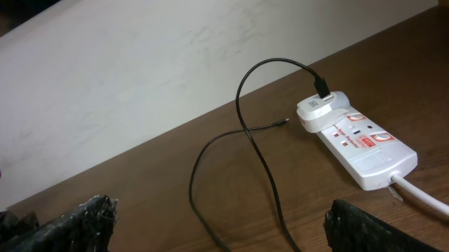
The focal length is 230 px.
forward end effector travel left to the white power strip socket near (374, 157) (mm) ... 147
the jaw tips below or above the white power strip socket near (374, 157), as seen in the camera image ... below
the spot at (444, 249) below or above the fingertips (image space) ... below
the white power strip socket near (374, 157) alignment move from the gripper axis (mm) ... 171 right, then 68 down
